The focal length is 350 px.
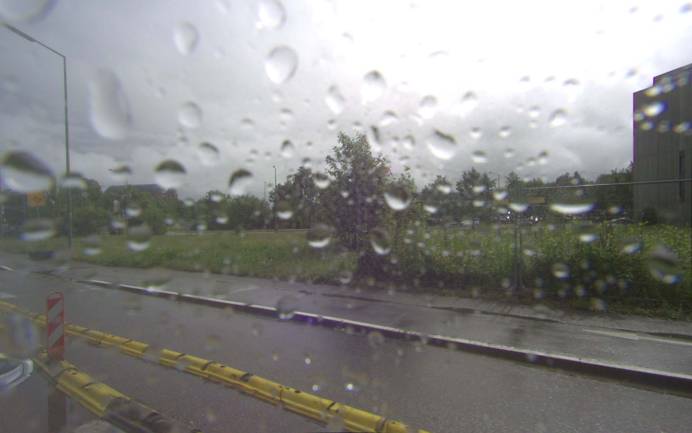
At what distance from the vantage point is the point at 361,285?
25.6ft

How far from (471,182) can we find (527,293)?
5936 cm

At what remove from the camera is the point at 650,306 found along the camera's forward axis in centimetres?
559

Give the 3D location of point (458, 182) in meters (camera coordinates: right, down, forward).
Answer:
(20.41, -7.02, 64.17)

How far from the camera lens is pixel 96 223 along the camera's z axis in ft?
117

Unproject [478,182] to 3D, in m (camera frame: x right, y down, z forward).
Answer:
(22.37, -6.69, 59.98)

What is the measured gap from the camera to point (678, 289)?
559 cm

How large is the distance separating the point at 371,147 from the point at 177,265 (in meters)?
9.21

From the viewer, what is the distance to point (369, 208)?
589 inches

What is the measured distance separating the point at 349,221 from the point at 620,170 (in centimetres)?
8514

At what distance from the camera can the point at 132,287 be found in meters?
8.34

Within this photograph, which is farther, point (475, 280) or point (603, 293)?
point (475, 280)

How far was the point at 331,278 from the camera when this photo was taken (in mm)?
8405

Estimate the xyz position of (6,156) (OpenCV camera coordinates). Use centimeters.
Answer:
(-1438, -272, 1495)

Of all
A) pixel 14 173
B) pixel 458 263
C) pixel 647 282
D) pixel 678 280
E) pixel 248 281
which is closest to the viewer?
pixel 678 280

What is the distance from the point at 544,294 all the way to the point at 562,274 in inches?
18.6

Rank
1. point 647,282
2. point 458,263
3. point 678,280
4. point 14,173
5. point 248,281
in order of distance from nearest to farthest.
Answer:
point 678,280 → point 647,282 → point 458,263 → point 248,281 → point 14,173

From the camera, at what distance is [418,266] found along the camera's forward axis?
759 cm

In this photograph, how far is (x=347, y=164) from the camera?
53.7 ft

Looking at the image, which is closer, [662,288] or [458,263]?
[662,288]

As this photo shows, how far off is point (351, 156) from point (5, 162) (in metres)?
14.7

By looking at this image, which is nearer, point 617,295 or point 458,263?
point 617,295

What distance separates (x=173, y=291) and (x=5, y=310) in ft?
8.77
